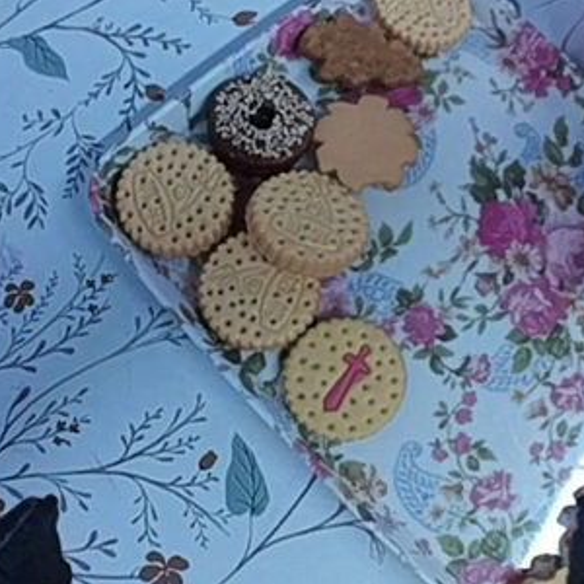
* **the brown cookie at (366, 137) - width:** 4.1 centimetres
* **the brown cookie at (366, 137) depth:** 27.5 centimetres
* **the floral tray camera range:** 26.2 centimetres
